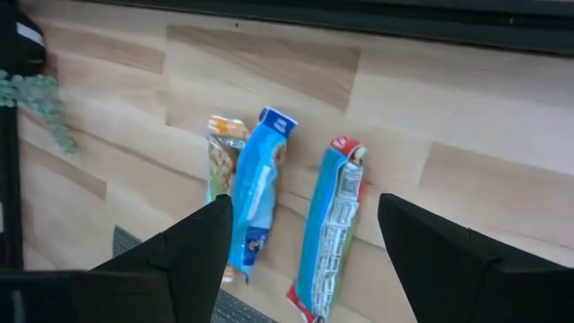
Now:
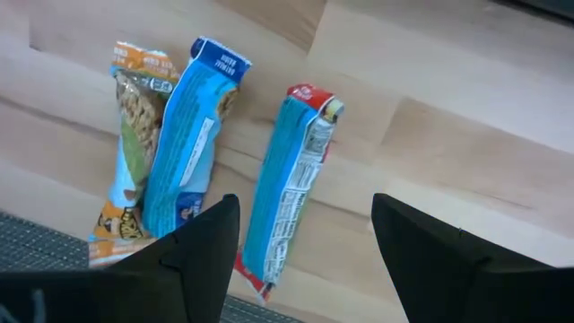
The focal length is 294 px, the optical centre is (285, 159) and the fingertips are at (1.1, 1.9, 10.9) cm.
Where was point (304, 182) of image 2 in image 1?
[343, 219]
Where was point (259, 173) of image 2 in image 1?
[307, 211]
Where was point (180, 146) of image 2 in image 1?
[247, 188]
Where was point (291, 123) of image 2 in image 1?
[329, 167]
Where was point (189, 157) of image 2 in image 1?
[253, 196]
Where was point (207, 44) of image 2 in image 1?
[269, 111]
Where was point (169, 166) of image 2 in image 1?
[239, 204]
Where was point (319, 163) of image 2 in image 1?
[356, 202]
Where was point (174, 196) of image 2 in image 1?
[243, 229]
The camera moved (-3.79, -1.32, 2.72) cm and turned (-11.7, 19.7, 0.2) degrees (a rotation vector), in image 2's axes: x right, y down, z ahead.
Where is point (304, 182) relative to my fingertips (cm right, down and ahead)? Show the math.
In image 1: (343, 219)
Lens distortion: small
Corrected for the turn = (343, 219) rotated by (11.7, -19.7, -0.2) degrees = (240, 157)
Parallax in x = 240 - 304 = -64 px
Pixels from centre = 240 - 285 = -45 px
Depth = (focal length · move right - pixels from centre · move ahead) / parallax = (294 · (-3.79) - (-45) · 2.72) / (-64) = (-1114.26 - (-122.4)) / (-64) = -991.86 / (-64) = 15.5 cm
Right of the camera = (x - centre x) · depth / focal length = (304 - 285) · 15.5 / 294 = 1.0 cm
Down from the camera = (y - centre y) · depth / focal length = (182 - 159) · 15.5 / 294 = 1.2 cm
Offset = (right, down, depth) - fingertips = (1.0, 1.2, 15.5) - (1.1, 1.9, 10.9) = (-0.1, -0.7, 4.6) cm
Between the fingers? no
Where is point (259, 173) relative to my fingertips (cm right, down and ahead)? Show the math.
In image 1: (307, 211)
Lens distortion: small
Corrected for the turn = (307, 211) rotated by (11.7, -19.7, -0.2) degrees = (204, 151)
Parallax in x = 204 - 259 = -55 px
Pixels from centre = 204 - 285 = -81 px
Depth = (focal length · move right - pixels from centre · move ahead) / parallax = (294 · (-3.79) - (-81) · 2.72) / (-55) = (-1114.26 - (-220.32)) / (-55) = -893.94 / (-55) = 16.3 cm
Right of the camera = (x - centre x) · depth / focal length = (259 - 285) · 16.3 / 294 = -1.4 cm
Down from the camera = (y - centre y) · depth / focal length = (173 - 159) · 16.3 / 294 = 0.8 cm
Offset = (right, down, depth) - fingertips = (-1.4, 0.8, 16.3) - (1.1, 1.9, 10.9) = (-2.5, -1.1, 5.4) cm
Between the fingers? no
